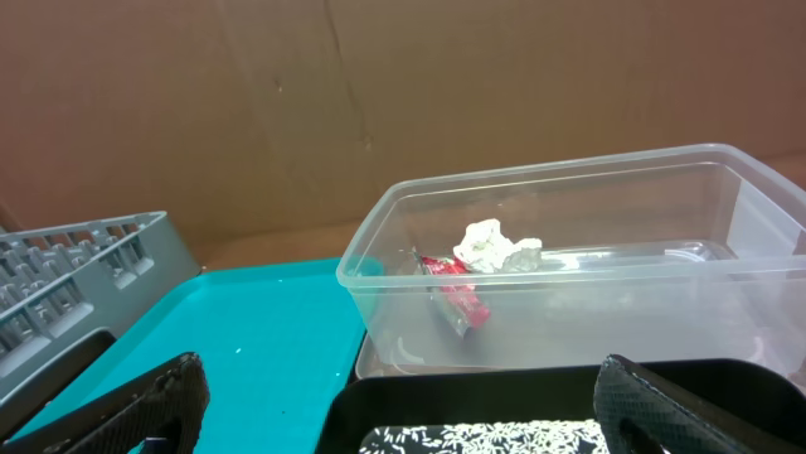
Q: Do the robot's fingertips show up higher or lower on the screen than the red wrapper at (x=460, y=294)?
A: Lower
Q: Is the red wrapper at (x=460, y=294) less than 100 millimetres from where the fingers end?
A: Nope
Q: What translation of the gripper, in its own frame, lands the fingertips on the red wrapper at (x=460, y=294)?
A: Right 41 millimetres, down 88 millimetres, forward 163 millimetres
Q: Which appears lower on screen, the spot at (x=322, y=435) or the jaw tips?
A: The spot at (x=322, y=435)
